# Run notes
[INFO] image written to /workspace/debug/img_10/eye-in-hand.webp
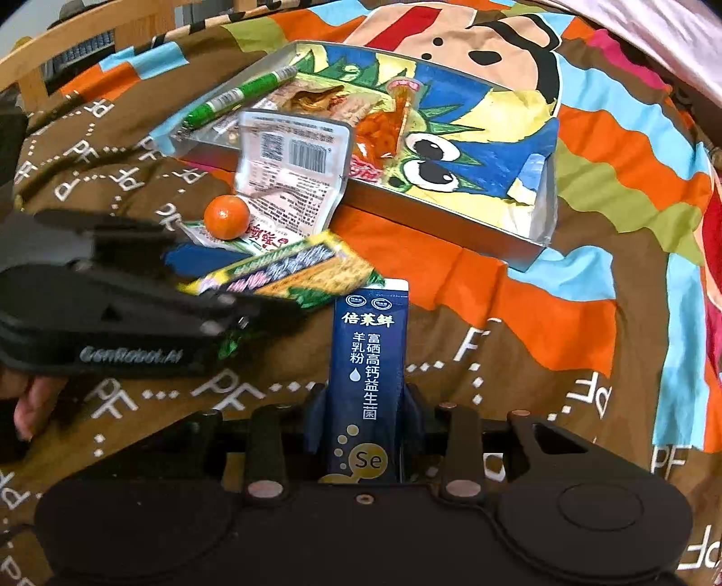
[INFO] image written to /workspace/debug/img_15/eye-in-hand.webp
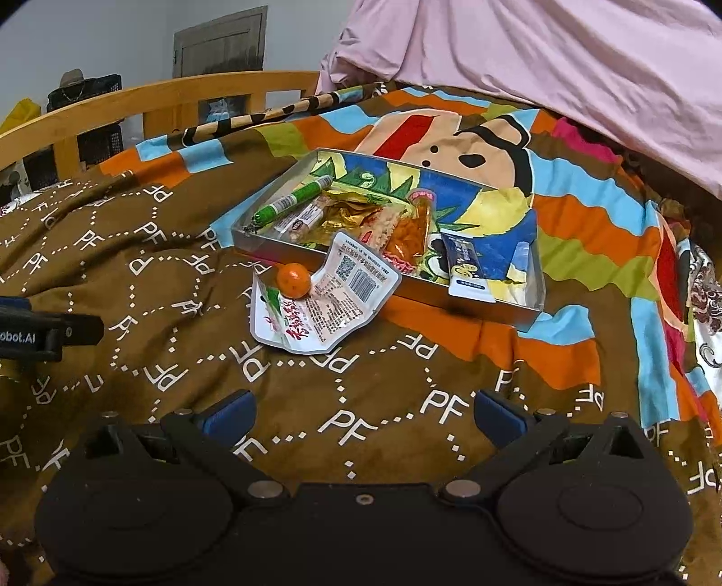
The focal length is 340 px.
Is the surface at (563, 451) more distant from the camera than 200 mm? no
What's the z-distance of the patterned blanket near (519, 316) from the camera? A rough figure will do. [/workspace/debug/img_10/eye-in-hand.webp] 189 mm
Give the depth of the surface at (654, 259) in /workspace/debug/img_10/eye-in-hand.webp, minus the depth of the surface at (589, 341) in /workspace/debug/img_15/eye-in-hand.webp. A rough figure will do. -58 mm
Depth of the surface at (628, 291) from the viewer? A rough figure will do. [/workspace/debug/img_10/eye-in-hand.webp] 194 mm
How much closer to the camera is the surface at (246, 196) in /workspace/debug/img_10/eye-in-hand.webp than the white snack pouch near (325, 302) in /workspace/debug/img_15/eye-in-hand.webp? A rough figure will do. 71 mm
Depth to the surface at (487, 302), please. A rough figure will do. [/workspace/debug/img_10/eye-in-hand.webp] 203 mm
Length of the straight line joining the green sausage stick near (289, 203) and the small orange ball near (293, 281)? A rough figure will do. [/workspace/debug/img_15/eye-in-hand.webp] 108 mm
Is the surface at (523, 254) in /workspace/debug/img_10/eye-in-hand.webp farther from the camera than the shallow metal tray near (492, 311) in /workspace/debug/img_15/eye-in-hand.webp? no
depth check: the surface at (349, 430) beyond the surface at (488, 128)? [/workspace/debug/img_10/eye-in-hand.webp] no
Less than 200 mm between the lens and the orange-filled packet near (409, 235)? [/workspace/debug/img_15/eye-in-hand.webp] no
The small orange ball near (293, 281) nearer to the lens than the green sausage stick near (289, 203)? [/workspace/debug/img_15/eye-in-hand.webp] yes
